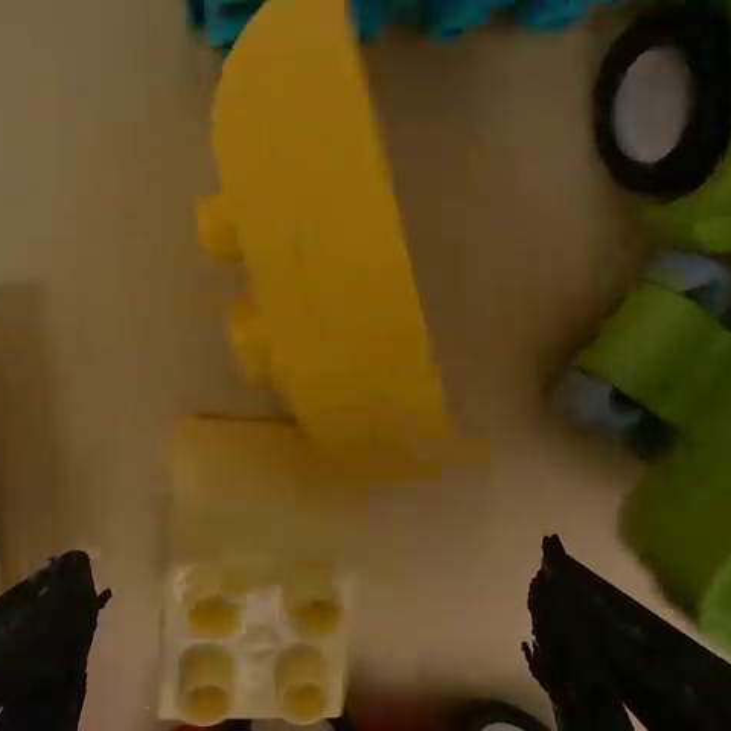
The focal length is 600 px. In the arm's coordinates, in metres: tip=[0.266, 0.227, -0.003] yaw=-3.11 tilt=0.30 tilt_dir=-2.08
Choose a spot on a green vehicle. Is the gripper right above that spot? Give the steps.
Green vehicle: pixel (705, 427)
Where the gripper would land: (294, 529)
Offset right in the picture: about 0.066 m
Offset up in the picture: about 0.023 m
Picture right, in the arm's axes = (cos(yaw), sin(yaw)) = (cos(-3.11), sin(-3.11)) = (-1.000, -0.032)
Picture up, in the arm's axes = (-sin(yaw), cos(yaw)) = (0.032, -1.000)
Move = offset right * picture right + offset up * picture up = 0.066 * (-1.000, -0.032) + 0.023 * (0.032, -1.000) = (-0.065, -0.025) m
Target = tip + move = (0.266, 0.227) + (-0.065, -0.025) = (0.201, 0.202) m
Distance to move = sqrt((-0.065)^2 + (-0.025)^2) = 0.070 m
Lined up (within 0.02 m)? 0.070 >= 0.02, so no
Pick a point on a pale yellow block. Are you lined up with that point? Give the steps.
Pale yellow block: pixel (255, 648)
Where the gripper would land: (294, 529)
Offset right in the picture: about -0.009 m
Offset up in the picture: about -0.019 m
Picture right, in the arm's axes = (cos(yaw), sin(yaw)) = (cos(-3.11), sin(-3.11)) = (-1.000, -0.032)
Picture up, in the arm's axes = (-sin(yaw), cos(yaw)) = (0.032, -1.000)
Move = offset right * picture right + offset up * picture up = -0.009 * (-1.000, -0.032) + (-0.019) * (0.032, -1.000) = (0.008, 0.019) m
Target = tip + move = (0.266, 0.227) + (0.008, 0.019) = (0.274, 0.246) m
Distance to move = sqrt(0.008^2 + 0.019^2) = 0.021 m
Lined up (within 0.02 m)? 0.021 >= 0.02, so no
